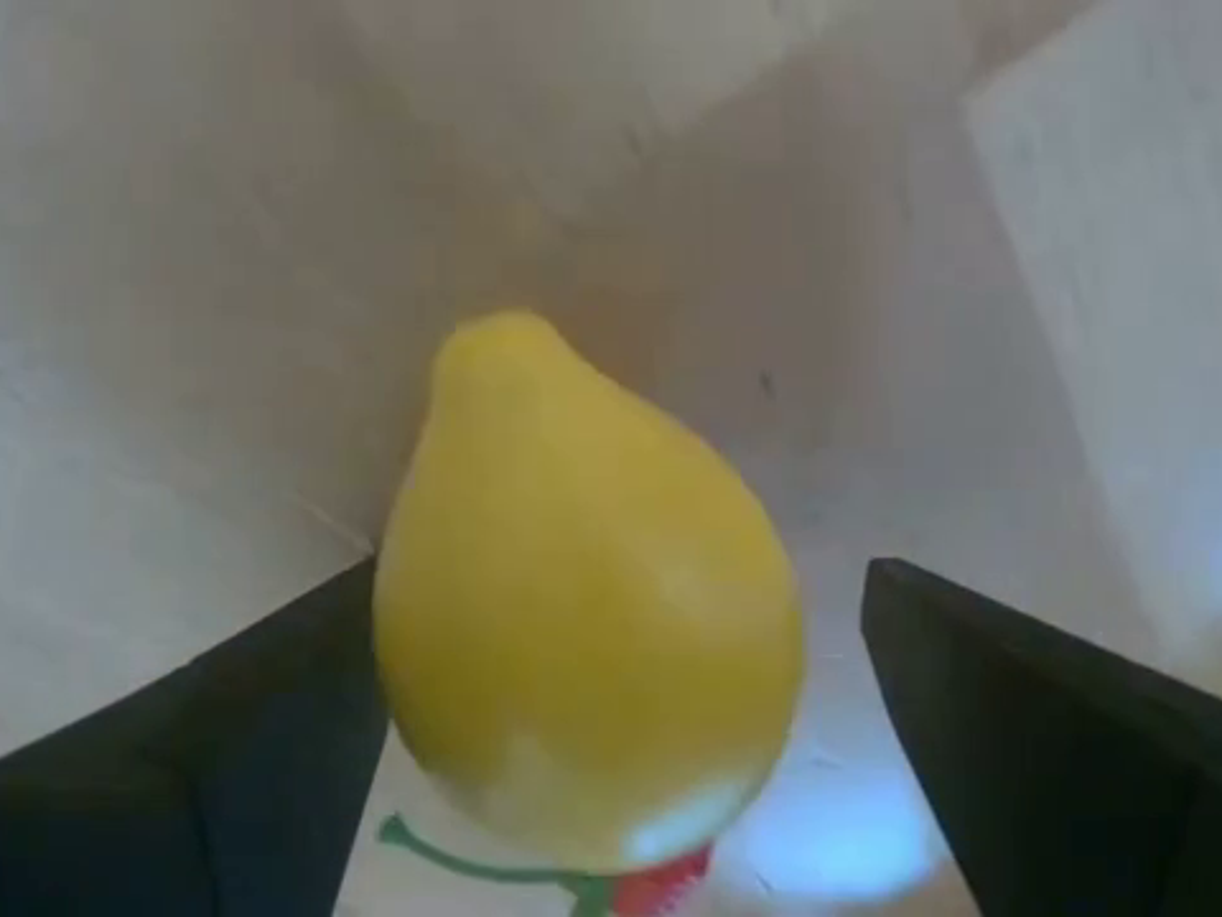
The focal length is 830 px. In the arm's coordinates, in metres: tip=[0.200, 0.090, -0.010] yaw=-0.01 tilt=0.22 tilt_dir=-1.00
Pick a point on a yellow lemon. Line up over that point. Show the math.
Yellow lemon: pixel (579, 612)
Going straight down, the gripper lands at: (656, 599)
Error right in the image ≈ -0.013 m
Error up in the image ≈ 0.023 m
Image right, in the arm's axes = (cos(yaw), sin(yaw)) = (cos(-0.01), sin(-0.01)) = (1.000, -0.010)
Image up, in the arm's axes = (-sin(yaw), cos(yaw)) = (0.010, 1.000)
Move = error right * image right + error up * image up = -0.013 * (1.000, -0.010) + 0.023 * (0.010, 1.000) = (-0.013, 0.023) m
Target = tip + move = (0.200, 0.090) + (-0.013, 0.023) = (0.187, 0.113) m
Distance to move = sqrt((-0.013)^2 + 0.023^2) = 0.026 m
Lined up already (within 0.02 m)? 0.026 >= 0.02, so no
